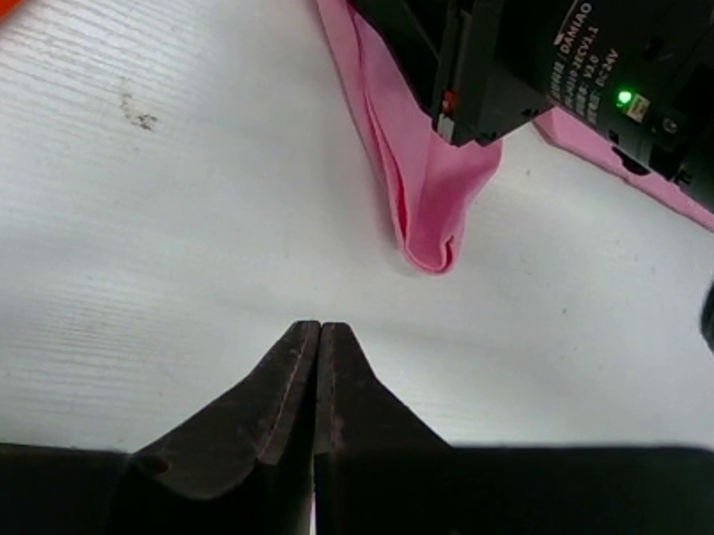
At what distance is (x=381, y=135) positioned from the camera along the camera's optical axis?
0.314 meters

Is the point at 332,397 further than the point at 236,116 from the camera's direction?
No

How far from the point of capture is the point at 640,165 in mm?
186

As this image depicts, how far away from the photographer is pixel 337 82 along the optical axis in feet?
0.997

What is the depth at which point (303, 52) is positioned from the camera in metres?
0.295

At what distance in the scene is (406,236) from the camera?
0.329 metres

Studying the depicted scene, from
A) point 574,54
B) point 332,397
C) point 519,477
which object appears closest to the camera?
point 519,477

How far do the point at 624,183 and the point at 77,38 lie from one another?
292 millimetres

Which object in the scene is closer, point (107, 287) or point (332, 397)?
point (332, 397)

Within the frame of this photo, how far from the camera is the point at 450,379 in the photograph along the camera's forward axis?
0.361 metres

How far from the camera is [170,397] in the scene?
0.977 feet

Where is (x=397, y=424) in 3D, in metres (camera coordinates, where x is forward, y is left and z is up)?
(0.088, -0.005, -0.020)

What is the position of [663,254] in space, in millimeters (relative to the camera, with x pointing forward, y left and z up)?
(414, -183, 8)

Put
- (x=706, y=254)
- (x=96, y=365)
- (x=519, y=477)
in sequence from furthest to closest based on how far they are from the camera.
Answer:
1. (x=706, y=254)
2. (x=96, y=365)
3. (x=519, y=477)

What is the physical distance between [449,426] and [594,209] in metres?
0.143

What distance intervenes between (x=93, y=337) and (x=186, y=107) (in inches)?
3.96

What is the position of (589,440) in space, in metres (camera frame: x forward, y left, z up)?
(0.413, -0.137, -0.102)

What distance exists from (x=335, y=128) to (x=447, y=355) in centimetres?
13.0

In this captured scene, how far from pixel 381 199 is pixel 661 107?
0.176 m

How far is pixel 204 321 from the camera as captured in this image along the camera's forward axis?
0.298m

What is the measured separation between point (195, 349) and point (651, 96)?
0.209 meters

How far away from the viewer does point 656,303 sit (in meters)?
0.419

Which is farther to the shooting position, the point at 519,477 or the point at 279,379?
the point at 279,379
